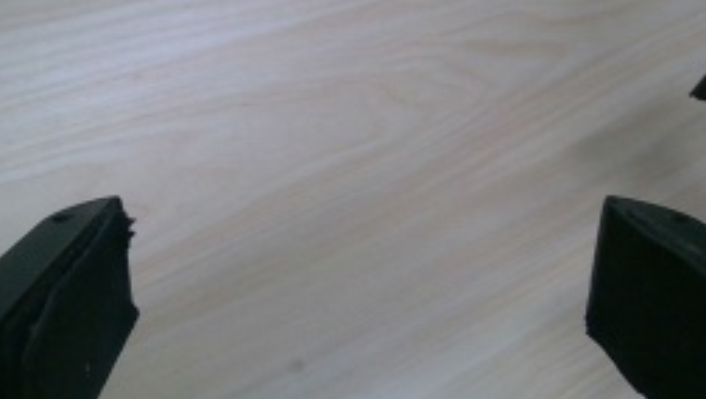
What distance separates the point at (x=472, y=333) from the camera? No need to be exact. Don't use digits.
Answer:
thirty centimetres
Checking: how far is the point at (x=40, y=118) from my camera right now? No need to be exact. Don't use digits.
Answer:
twenty-two centimetres
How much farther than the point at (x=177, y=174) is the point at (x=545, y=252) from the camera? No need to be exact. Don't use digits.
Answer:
nine centimetres
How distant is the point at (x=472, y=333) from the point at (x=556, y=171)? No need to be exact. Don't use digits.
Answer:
ten centimetres
